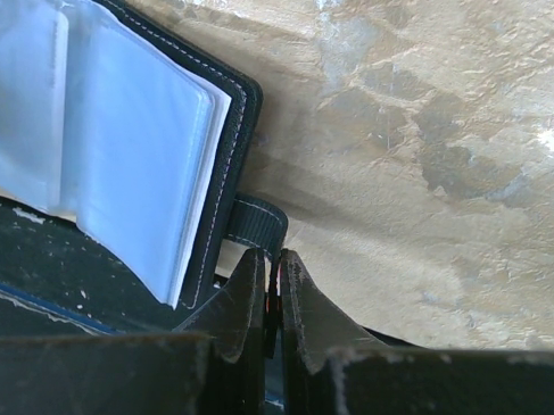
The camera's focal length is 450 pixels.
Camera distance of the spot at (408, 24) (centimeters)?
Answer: I'd estimate 12.6 centimeters.
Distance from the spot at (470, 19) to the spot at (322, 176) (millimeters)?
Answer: Estimated: 67 millimeters.
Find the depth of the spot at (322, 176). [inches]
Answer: About 6.3 inches from the camera.
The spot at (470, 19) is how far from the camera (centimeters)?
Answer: 12.1 centimeters or so.
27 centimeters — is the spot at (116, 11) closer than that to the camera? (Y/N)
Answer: Y
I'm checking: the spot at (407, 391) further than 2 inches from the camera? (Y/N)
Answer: N
